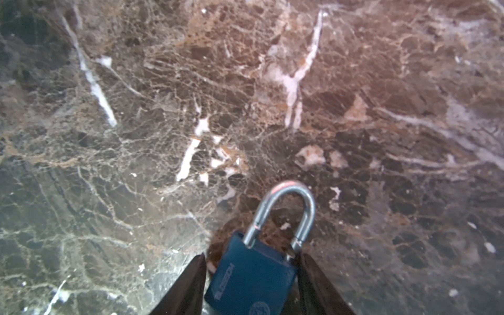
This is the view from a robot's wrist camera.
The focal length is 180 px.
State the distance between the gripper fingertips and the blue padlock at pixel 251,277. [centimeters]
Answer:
The gap is 0.9 cm.
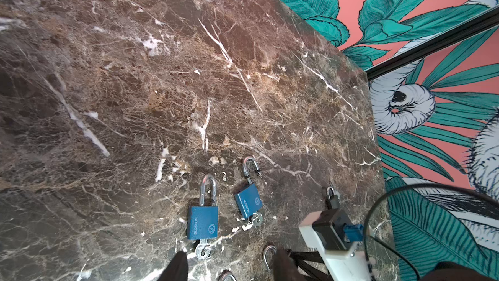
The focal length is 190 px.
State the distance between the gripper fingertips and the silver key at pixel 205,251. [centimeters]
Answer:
The gap is 14.4 cm.
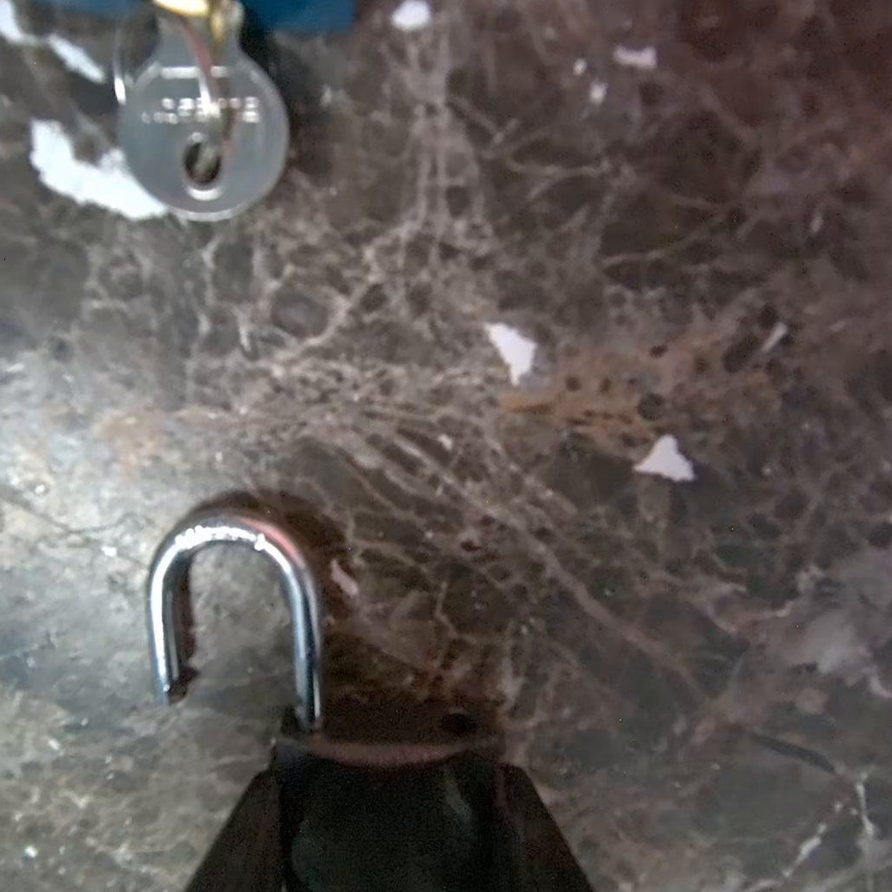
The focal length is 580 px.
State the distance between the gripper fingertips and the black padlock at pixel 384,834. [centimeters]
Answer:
The gap is 1.3 cm.
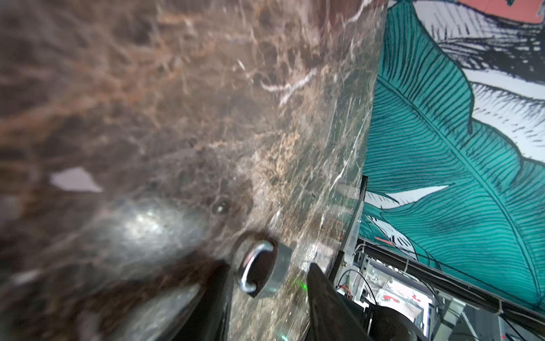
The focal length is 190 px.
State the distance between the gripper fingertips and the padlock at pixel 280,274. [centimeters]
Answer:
The gap is 2.9 cm.
